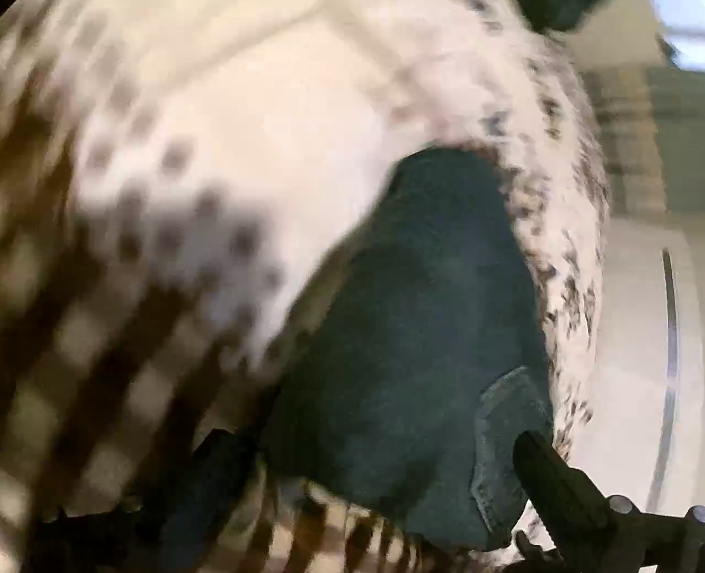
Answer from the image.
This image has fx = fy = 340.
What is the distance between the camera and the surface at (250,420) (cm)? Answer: Its depth is about 12.5 cm.
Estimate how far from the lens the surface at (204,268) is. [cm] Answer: Looks like 11.3 cm.
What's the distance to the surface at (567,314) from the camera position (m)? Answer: Roughly 0.517 m from the viewpoint.
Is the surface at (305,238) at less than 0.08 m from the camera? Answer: no
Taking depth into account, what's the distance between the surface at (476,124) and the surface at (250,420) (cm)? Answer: The distance is about 28.9 cm.
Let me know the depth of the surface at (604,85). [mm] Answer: 1019 mm.
